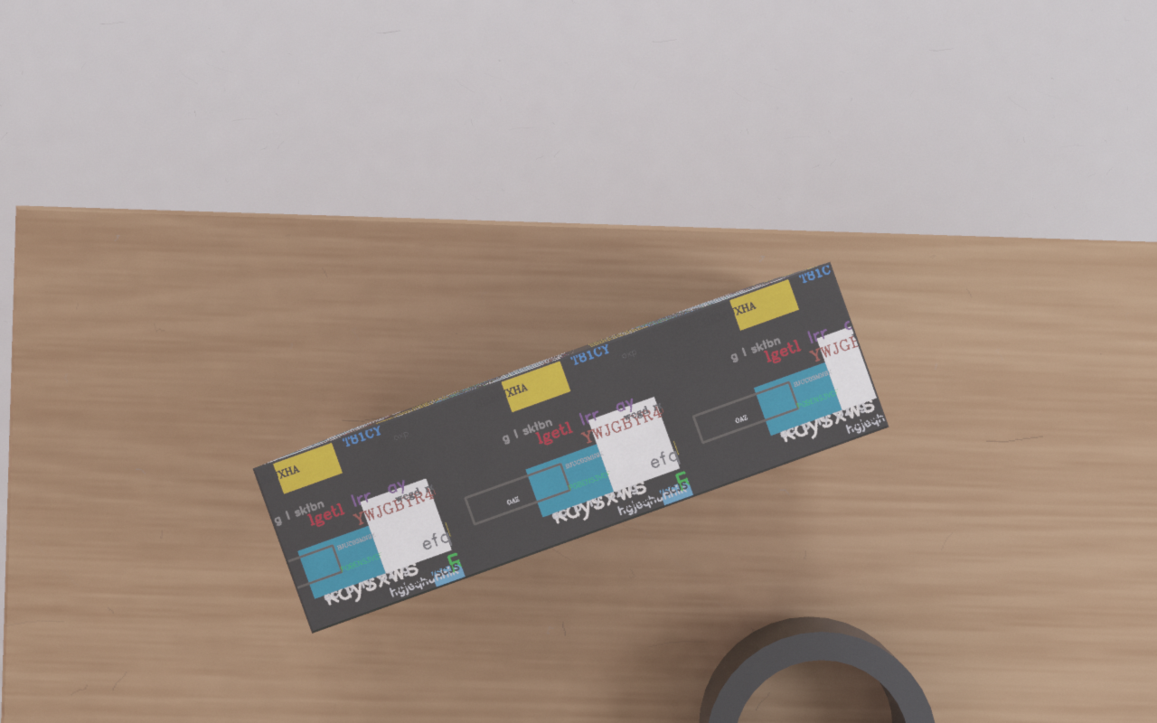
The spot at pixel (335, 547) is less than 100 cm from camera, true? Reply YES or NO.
YES
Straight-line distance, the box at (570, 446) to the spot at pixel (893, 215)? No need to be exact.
around 103 cm
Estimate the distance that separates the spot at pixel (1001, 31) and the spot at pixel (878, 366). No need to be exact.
around 79 cm
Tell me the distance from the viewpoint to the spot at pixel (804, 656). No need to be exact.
around 88 cm
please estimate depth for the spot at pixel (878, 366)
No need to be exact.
around 92 cm
